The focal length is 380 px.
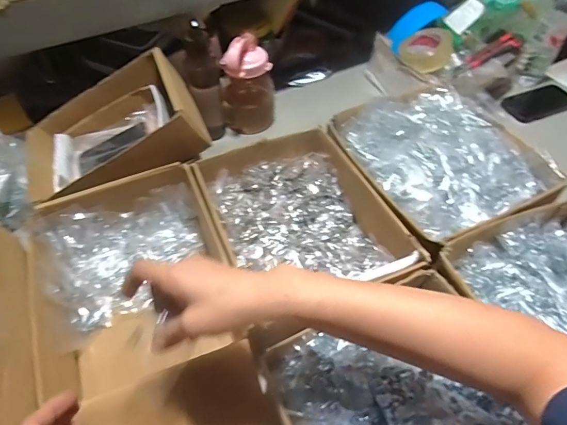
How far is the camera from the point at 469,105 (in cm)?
72.4

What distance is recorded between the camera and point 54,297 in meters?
0.53

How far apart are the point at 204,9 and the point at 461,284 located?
65.1 centimetres

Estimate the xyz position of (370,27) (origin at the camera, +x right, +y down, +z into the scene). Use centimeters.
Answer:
(24.6, -52.9, 111.7)

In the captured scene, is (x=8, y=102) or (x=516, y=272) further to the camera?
(x=8, y=102)

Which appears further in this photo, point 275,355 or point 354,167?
point 354,167

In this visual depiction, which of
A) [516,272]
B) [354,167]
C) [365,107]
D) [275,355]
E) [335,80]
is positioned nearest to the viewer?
[275,355]

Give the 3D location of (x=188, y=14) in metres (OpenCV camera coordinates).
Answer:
(-0.182, -0.375, 0.721)

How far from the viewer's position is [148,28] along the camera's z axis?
0.77 m

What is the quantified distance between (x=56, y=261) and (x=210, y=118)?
41.3 centimetres

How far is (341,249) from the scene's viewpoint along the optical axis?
0.66m

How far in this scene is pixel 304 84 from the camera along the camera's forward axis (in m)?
1.00

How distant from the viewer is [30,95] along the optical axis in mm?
751

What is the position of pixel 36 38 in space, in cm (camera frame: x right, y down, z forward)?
(-41.1, -29.0, 62.0)

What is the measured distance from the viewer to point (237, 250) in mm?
628

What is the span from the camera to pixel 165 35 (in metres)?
0.77

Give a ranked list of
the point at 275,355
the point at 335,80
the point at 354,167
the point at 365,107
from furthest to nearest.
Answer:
the point at 335,80
the point at 365,107
the point at 354,167
the point at 275,355

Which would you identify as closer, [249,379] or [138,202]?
[249,379]

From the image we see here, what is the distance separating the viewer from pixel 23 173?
66.5cm

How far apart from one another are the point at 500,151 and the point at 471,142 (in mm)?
47

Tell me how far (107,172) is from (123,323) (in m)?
0.24

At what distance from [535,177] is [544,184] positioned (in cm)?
1.8

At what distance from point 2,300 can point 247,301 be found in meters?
0.32
